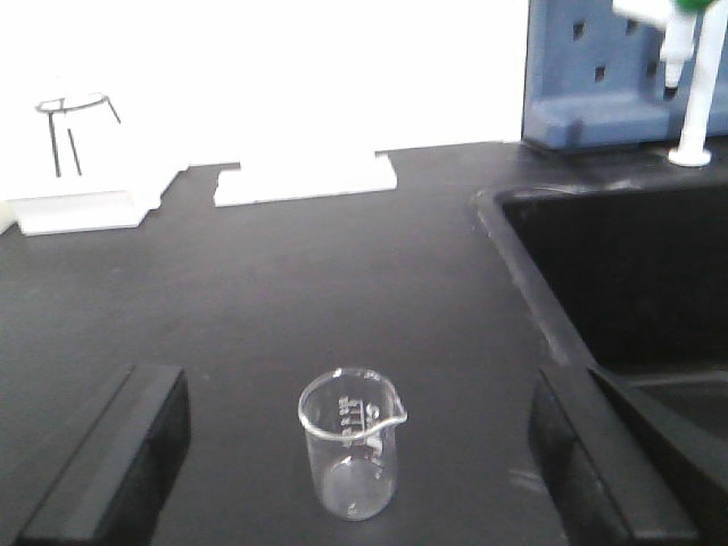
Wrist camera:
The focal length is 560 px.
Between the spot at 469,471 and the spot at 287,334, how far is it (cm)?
18.0 cm
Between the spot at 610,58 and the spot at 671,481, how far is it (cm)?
76.9 cm
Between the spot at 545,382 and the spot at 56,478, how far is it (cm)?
8.6 cm
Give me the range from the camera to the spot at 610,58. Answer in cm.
74.1 cm or so.
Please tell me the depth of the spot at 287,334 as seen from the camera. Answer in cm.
I'd say 43.1 cm.
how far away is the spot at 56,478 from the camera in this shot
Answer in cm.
It's about 8.3 cm away.
